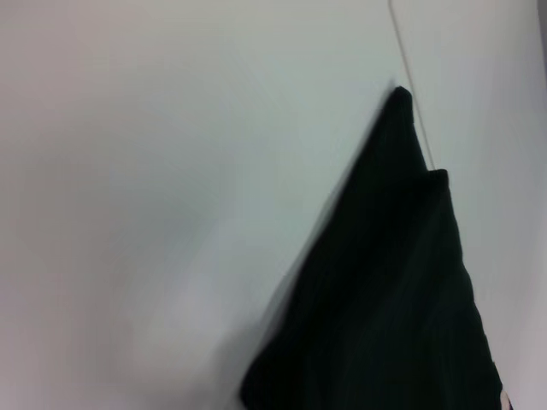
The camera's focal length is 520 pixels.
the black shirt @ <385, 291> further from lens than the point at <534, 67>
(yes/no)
no
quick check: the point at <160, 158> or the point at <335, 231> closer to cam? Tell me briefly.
The point at <160, 158>, it seems.
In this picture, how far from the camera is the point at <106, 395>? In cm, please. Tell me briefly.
Close to 14.6 cm.
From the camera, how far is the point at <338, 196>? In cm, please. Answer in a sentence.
That's 25.7 cm.
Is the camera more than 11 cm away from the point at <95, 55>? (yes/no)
yes
